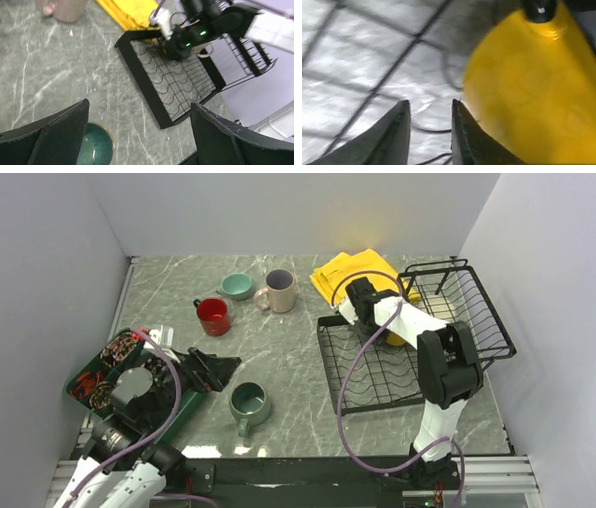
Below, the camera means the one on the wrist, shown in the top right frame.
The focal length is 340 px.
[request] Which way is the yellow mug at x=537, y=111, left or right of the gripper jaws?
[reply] right
